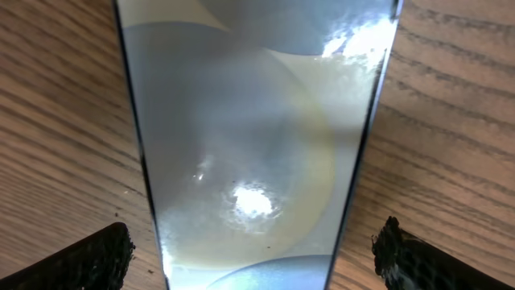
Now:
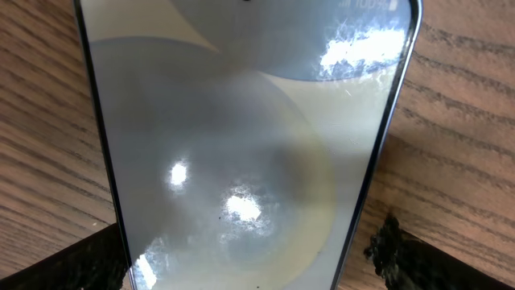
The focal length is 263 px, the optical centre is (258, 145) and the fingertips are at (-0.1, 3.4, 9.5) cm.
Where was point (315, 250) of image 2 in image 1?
[320, 212]
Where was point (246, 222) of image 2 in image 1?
[257, 185]
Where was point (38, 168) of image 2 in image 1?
[79, 141]
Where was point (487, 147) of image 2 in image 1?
[475, 116]
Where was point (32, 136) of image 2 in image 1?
[75, 112]
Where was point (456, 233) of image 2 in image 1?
[450, 198]
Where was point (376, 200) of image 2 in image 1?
[375, 167]
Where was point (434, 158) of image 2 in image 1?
[427, 127]
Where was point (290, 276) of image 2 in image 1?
[299, 236]
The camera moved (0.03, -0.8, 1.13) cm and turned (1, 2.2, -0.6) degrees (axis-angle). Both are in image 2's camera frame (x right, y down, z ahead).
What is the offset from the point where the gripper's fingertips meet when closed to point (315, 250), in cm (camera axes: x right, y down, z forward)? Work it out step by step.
In image 1: (320, 212)
Lens distortion: small
Corrected for the turn = (320, 212) rotated by (-1, -2.2, 0.6) degrees = (309, 217)
Parallax in y = 217 - 250 = -33 px
Pixels from centre = 217 - 145 = 72 px
Depth = (focal length · move down - pixels from centre · move ahead) / parallax = (263 · (-0.8) - 72 · 1.13) / (-33) = (-210.4 - 81.36) / (-33) = -291.76 / (-33) = 8.8 cm
Right of the camera = (x - centre x) · depth / focal length = (315 - 258) · 8.8 / 263 = 1.9 cm
Down from the camera = (y - centre y) · depth / focal length = (250 - 145) · 8.8 / 263 = 3.5 cm
From the fingertips = (right, down, depth) - fingertips = (1.9, 3.5, 8.8) - (-0.1, 3.4, 9.5) = (2.0, 0.1, -0.7) cm
Is that point where the fingertips would close? maybe
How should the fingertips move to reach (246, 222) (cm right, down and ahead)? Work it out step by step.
In image 1: (257, 185)
Lens distortion: small
Corrected for the turn = (257, 185) rotated by (-1, -2.2, 0.6) degrees = (246, 190)
Parallax in y = 190 - 222 = -32 px
Pixels from centre = 190 - 145 = 45 px
Depth = (focal length · move down - pixels from centre · move ahead) / parallax = (263 · (-0.8) - 45 · 1.13) / (-32) = (-210.4 - 50.85) / (-32) = -261.25 / (-32) = 8.2 cm
Right of the camera = (x - centre x) · depth / focal length = (246 - 258) · 8.2 / 263 = -0.4 cm
Down from the camera = (y - centre y) · depth / focal length = (222 - 145) · 8.2 / 263 = 2.4 cm
From the fingertips = (right, down, depth) - fingertips = (-0.4, 2.4, 8.2) - (-0.1, 3.4, 9.5) = (-0.3, -1.0, -1.3) cm
Is that point where the fingertips would close? maybe
